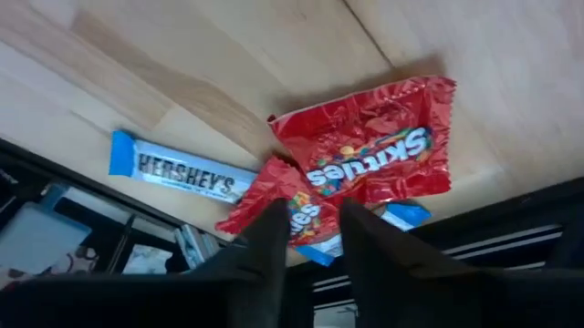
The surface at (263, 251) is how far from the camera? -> Approximately 0.07 metres.
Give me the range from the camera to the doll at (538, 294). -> This image doesn't seem to have a doll in it.
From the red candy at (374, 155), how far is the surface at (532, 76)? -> Approximately 0.07 metres.
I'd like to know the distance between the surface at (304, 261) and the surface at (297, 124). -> Approximately 0.17 metres.
